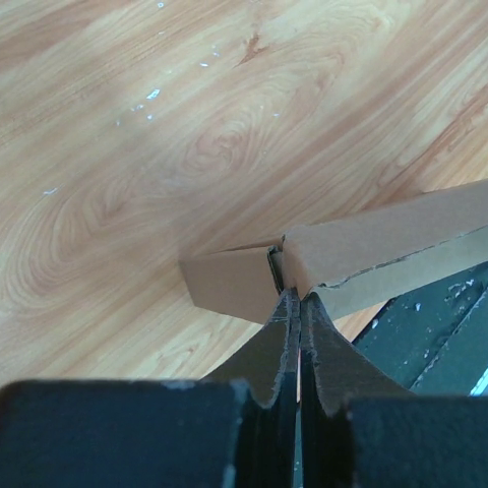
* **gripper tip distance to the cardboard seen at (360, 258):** 2.5 cm
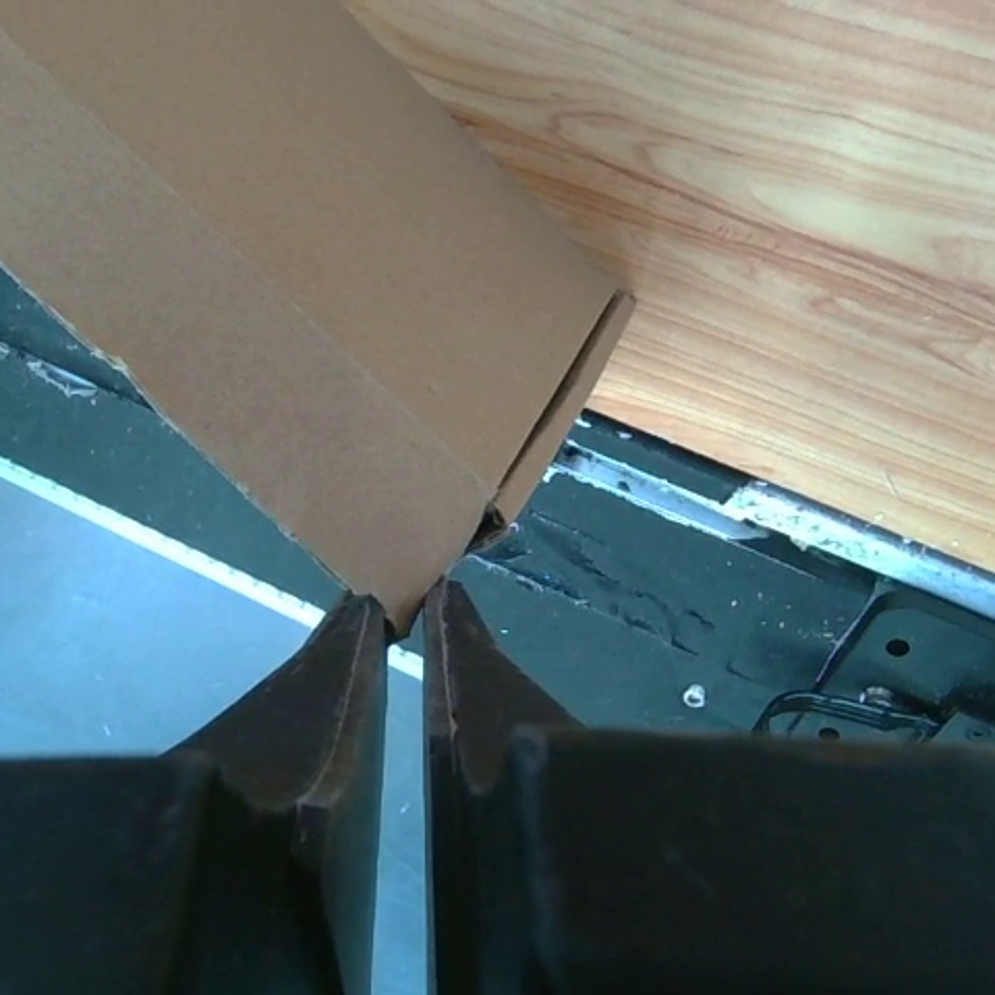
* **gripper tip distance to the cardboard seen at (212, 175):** 7.3 cm
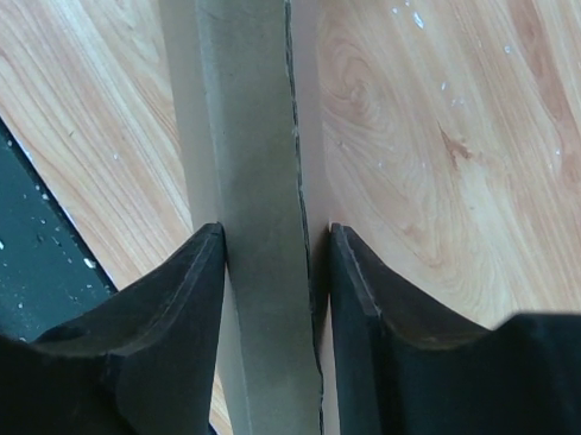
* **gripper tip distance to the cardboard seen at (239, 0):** 6.6 cm
